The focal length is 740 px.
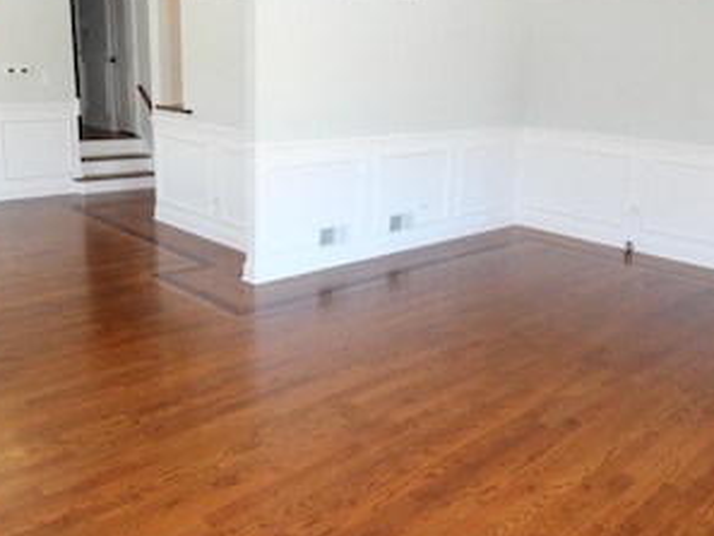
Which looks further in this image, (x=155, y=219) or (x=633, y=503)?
(x=155, y=219)

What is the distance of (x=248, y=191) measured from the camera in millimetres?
5442

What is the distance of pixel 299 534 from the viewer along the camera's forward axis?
107 inches

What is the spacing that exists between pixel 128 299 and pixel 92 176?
394cm

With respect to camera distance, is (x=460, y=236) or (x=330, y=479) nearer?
(x=330, y=479)

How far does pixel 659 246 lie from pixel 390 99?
2.80 meters

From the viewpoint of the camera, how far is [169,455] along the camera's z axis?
320cm

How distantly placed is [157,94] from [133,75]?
2792mm

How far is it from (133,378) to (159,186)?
144 inches

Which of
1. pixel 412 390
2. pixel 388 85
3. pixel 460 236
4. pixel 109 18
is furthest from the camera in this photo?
pixel 109 18

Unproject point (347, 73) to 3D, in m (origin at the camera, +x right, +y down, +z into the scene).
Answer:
(-0.08, -1.51, 5.71)

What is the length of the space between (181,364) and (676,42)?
491 cm

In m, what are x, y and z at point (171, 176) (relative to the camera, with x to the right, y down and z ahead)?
(-1.77, -0.87, 6.99)

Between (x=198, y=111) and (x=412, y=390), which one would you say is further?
(x=198, y=111)

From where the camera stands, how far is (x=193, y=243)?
21.3ft

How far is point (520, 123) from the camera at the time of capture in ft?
24.6

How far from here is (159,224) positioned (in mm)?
7112

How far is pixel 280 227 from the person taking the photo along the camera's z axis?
563 centimetres

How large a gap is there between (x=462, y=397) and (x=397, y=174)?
2941 millimetres

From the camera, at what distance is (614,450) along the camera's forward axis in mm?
3380

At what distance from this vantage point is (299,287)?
5.52m

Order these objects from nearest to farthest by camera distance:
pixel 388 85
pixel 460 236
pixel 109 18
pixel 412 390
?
pixel 412 390, pixel 388 85, pixel 460 236, pixel 109 18

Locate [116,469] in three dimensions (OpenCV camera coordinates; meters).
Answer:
(-1.01, 0.85, 3.08)
